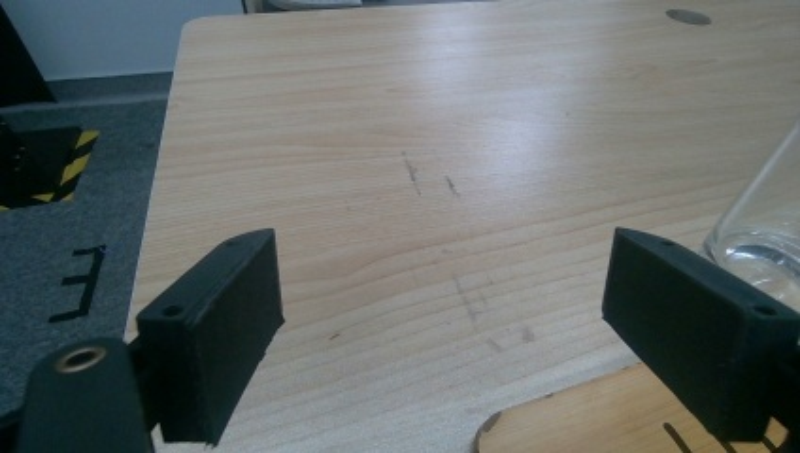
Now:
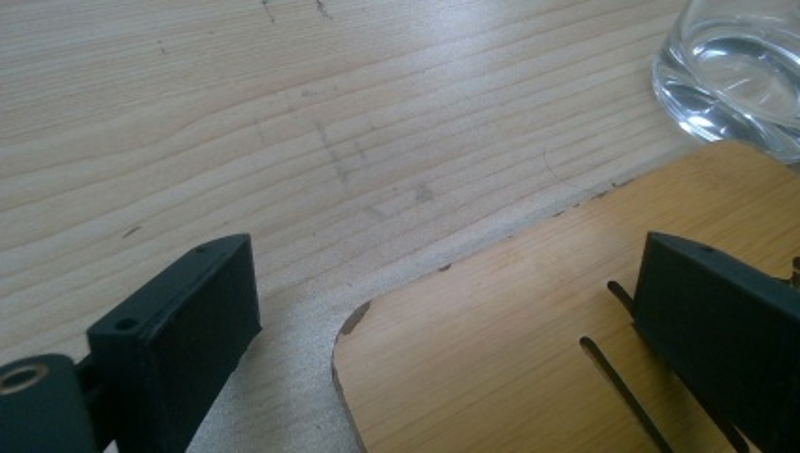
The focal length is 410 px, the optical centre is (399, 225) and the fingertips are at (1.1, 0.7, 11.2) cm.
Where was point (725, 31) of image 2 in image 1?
[751, 239]
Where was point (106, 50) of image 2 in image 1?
[312, 204]
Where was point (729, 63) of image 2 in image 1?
[754, 264]
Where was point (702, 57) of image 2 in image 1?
[733, 257]
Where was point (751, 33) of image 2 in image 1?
[772, 243]
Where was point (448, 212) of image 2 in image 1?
[545, 352]
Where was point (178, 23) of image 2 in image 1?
[357, 189]
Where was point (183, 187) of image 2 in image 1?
[366, 309]
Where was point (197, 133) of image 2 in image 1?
[373, 271]
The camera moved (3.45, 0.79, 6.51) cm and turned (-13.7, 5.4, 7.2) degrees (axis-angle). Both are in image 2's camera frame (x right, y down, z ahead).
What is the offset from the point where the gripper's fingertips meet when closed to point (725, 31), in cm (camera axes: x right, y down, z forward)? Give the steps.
Same point in image 1: (751, 239)
Lens distortion: small
Corrected for the turn = (751, 239) rotated by (13.7, -5.4, -7.2) degrees = (692, 102)
Shift in y = 102 - 31 = 71 px
Pixels from centre = 102 - 225 = -123 px
Depth = (focal length * move down - pixels from centre * move ahead) / shift = (410 * 0.79 - (-123) * 6.51) / 71 = (323.9 - (-800.73)) / 71 = 1124.63 / 71 = 15.8 cm
Right of the camera ≈ 12.7 cm
Down from the camera ≈ -7.6 cm
From the fingertips = (right, down, depth) - fingertips = (12.7, -7.6, 15.8) - (1.1, 0.7, 11.2) = (11.6, -8.3, 4.6) cm
Would closing now pinch that exact spot? no
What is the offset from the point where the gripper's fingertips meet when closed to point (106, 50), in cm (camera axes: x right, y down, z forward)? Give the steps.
Same point in image 1: (312, 204)
Lens distortion: small
Corrected for the turn = (312, 204) rotated by (13.7, -5.4, -7.2) degrees = (258, 115)
Shift in x = 258 - 106 = 152 px
Pixels from centre = 258 - 399 = -141 px
Depth = (focal length * move right - pixels from centre * move ahead) / shift = (410 * 3.45 - (-141) * 6.51) / 152 = (1414.5 - (-917.91)) / 152 = 2332.41 / 152 = 15.3 cm
Right of the camera ≈ -11.1 cm
Down from the camera ≈ -6.6 cm
From the fingertips = (right, down, depth) - fingertips = (-11.1, -6.6, 15.3) - (1.1, 0.7, 11.2) = (-12.2, -7.3, 4.1) cm
Would closing now pinch that exact spot? no
